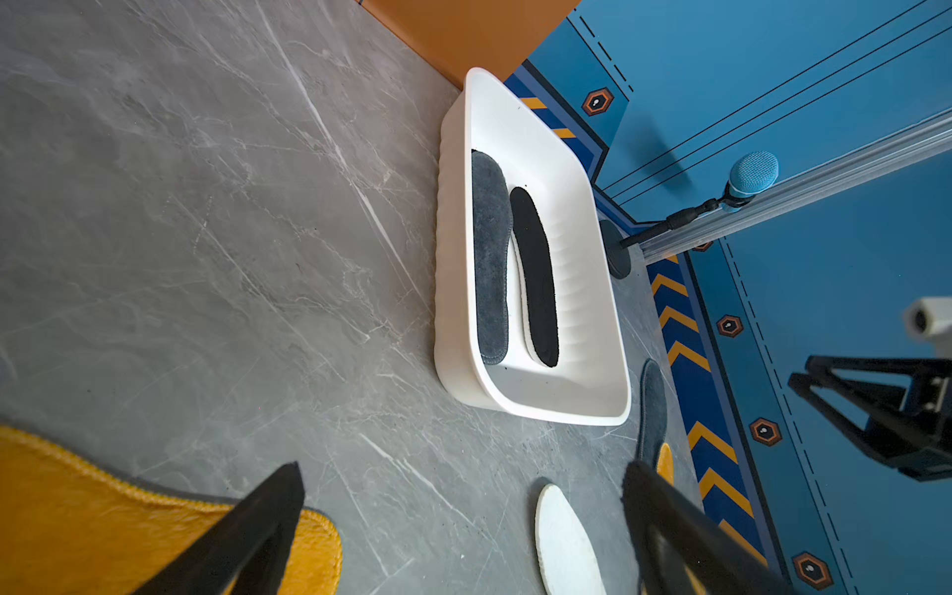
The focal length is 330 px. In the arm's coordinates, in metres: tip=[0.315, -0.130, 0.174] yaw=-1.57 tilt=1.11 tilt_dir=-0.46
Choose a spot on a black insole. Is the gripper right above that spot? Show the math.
Black insole: at (527, 224)
Where the gripper would land: (288, 476)
Error right in the picture ≈ 0.232 m
Error up in the picture ≈ 0.280 m
Picture right, in the arm's axes = (cos(yaw), sin(yaw)) = (cos(-1.57), sin(-1.57)) = (0.001, -1.000)
Picture up, in the arm's axes = (-sin(yaw), cos(yaw)) = (1.000, 0.001)
Move = error right * picture right + error up * picture up = 0.232 * (0.001, -1.000) + 0.280 * (1.000, 0.001) = (0.280, -0.232) m
Target = tip + move = (0.315, -0.130) + (0.280, -0.232) = (0.595, -0.362) m
Distance to move = sqrt(0.280^2 + (-0.232)^2) = 0.364 m
Lined up (within 0.02 m)? 0.364 >= 0.02, so no
